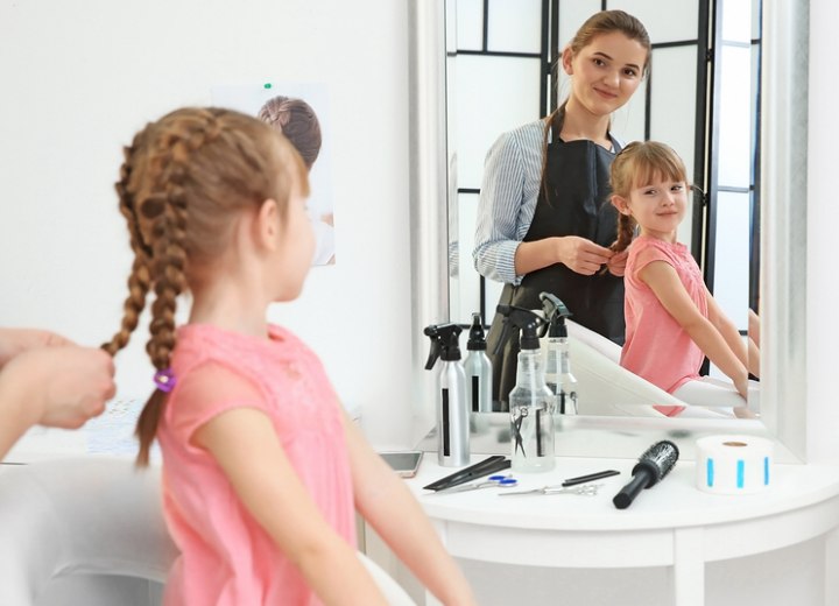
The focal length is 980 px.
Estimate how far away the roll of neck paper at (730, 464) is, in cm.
143.0
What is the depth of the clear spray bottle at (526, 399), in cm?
156.2
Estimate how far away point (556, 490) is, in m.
1.453
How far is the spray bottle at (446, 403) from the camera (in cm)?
158.0
